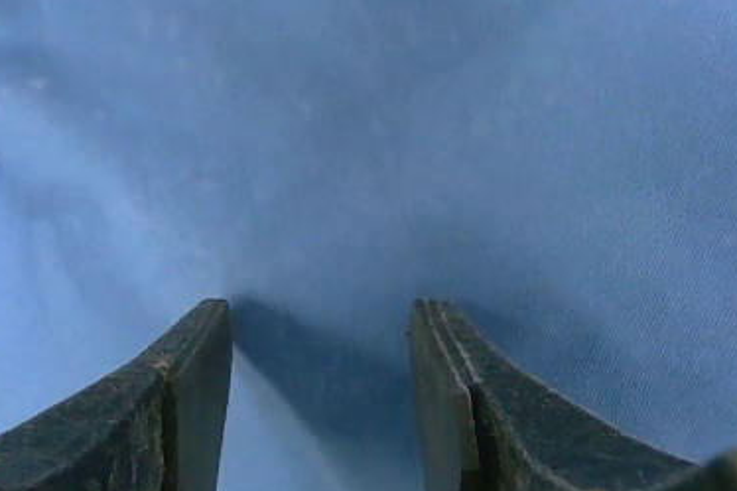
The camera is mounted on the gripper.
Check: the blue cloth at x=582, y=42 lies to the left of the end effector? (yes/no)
no
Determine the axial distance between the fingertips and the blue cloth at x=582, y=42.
0.028 metres
